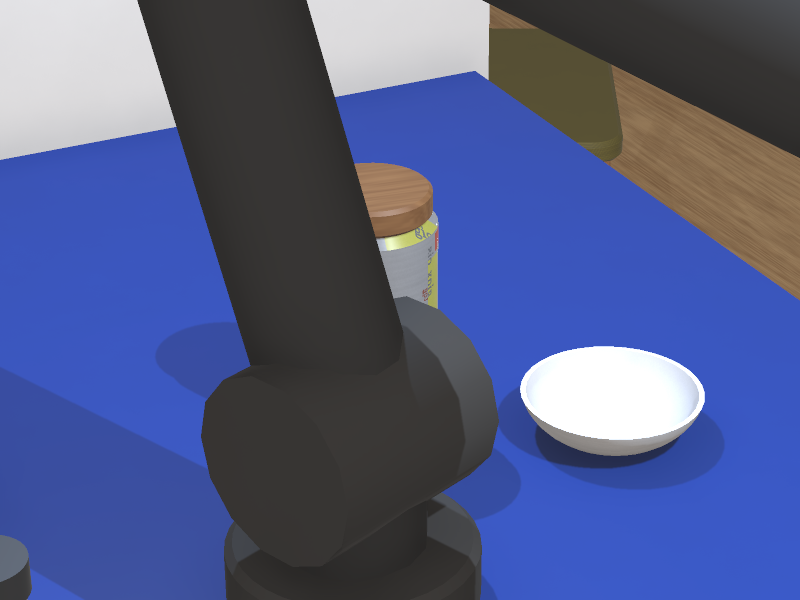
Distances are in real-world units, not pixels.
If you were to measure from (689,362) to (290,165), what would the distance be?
390mm

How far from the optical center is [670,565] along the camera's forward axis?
102.9 centimetres

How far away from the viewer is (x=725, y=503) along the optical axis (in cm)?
107.8

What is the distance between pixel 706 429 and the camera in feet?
3.752

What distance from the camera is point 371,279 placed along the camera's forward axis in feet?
3.043

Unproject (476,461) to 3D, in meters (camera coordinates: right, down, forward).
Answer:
(0.036, 0.076, 0.972)

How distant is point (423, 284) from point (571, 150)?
1.439ft

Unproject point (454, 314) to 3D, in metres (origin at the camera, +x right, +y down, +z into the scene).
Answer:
(0.033, 0.009, 1.264)

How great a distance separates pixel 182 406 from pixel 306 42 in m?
0.325

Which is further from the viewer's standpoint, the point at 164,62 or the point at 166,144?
the point at 166,144

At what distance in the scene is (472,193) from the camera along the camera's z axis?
4.655ft

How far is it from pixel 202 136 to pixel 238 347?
1.116ft

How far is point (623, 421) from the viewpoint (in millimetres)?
1144

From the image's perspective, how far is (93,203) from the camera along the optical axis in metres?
1.408

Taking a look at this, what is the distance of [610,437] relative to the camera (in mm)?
1087

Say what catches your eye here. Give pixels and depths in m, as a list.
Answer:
- bowl [612,399]: 1.164 m

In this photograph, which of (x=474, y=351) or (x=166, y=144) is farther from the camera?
(x=166, y=144)

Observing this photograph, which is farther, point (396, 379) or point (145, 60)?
point (145, 60)
